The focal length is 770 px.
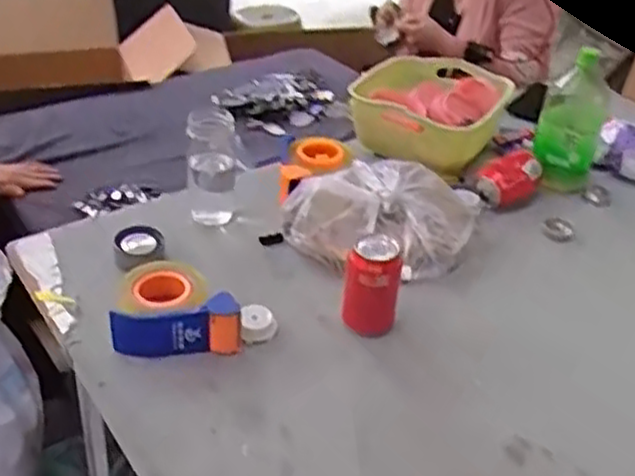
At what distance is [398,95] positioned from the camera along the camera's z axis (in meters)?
1.25

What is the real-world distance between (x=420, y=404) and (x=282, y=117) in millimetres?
881

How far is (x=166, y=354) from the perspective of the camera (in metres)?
0.87

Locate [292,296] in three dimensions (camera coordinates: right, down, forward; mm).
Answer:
(-34, 79, 1043)

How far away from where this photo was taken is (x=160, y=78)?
175.8cm

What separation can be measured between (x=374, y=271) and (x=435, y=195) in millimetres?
232

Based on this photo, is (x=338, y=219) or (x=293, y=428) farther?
(x=338, y=219)

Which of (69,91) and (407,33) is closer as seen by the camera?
(407,33)

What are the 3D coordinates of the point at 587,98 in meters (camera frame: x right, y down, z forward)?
(0.395, -0.204, 1.155)

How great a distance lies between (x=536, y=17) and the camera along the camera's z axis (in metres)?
1.64

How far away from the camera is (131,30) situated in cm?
206.4

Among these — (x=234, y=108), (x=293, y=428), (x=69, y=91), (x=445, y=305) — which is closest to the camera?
(x=293, y=428)

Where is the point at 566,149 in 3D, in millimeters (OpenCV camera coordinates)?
(372, -132, 1179)

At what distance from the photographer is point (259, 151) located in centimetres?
140.9

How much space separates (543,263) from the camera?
1.05 meters

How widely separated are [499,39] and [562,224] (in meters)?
0.71

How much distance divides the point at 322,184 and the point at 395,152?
0.654 ft

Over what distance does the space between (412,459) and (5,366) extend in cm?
68.4

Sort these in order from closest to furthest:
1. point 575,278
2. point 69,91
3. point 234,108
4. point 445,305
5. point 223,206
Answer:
point 445,305
point 575,278
point 223,206
point 234,108
point 69,91

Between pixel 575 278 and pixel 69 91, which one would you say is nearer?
pixel 575 278

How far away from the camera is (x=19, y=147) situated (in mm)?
1494

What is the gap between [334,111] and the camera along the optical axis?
173.4 cm

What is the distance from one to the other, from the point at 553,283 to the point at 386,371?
271mm
